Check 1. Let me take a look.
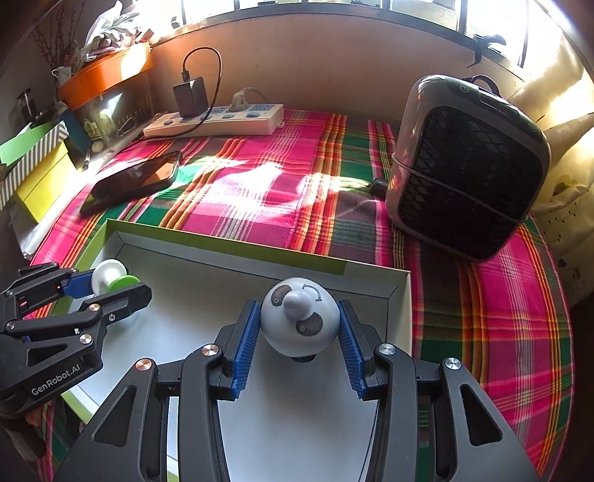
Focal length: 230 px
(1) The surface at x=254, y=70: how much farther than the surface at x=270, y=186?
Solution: 12.4 centimetres
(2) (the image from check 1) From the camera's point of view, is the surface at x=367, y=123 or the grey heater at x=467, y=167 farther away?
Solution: the surface at x=367, y=123
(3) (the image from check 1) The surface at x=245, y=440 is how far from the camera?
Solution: 9.3 centimetres
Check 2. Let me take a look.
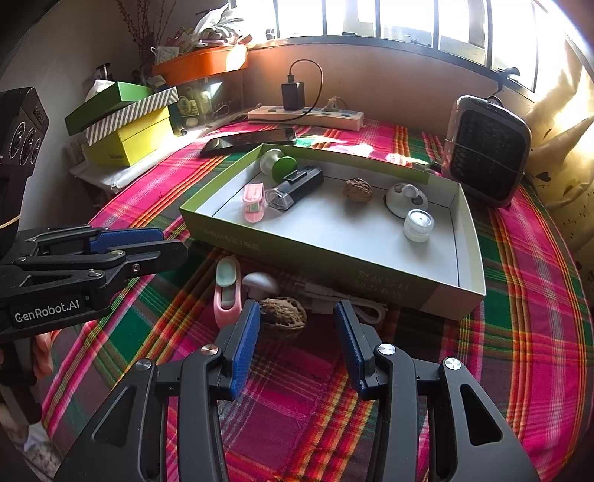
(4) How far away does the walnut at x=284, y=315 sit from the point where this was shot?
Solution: 12.3 centimetres
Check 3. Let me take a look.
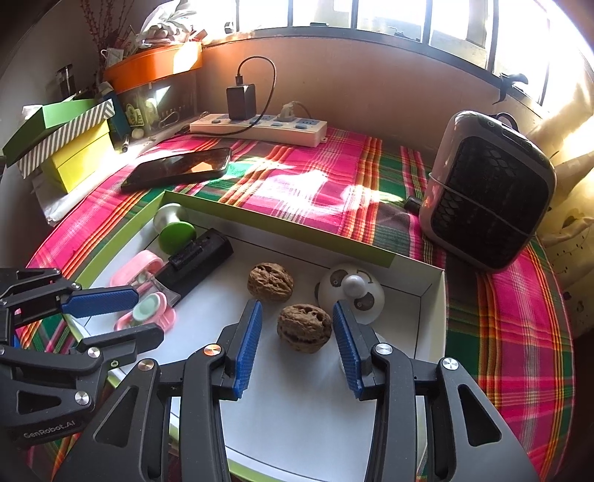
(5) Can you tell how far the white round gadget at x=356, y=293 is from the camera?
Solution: 13.4 centimetres
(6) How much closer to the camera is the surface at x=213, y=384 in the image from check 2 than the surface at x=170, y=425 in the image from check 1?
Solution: 2.9 centimetres
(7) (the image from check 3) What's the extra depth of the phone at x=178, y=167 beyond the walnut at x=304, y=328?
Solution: 14.8 centimetres
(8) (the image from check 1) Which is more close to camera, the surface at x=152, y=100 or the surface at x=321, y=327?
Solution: the surface at x=321, y=327
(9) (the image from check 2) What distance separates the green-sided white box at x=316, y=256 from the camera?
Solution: 14.1 centimetres
